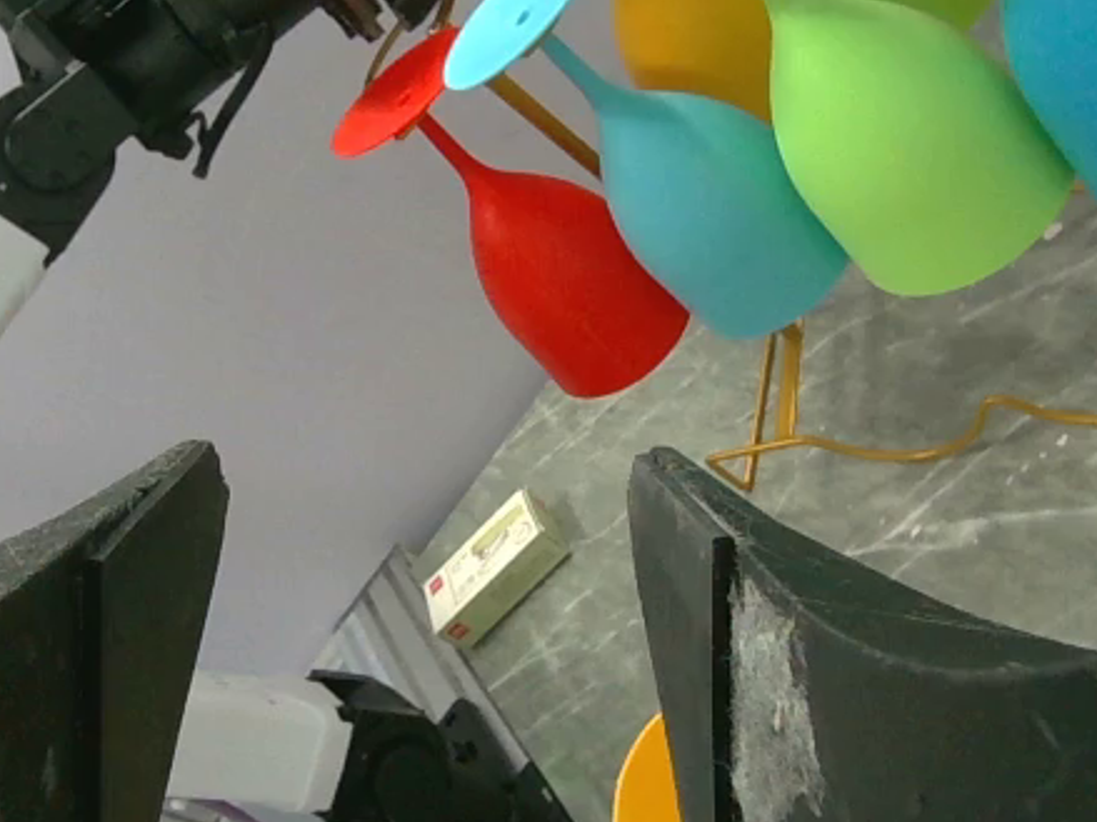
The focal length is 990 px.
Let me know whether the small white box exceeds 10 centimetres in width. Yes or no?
No
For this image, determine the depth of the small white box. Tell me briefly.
The small white box sits about 68.7 centimetres away.
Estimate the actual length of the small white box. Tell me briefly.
That's around 11.9 centimetres.
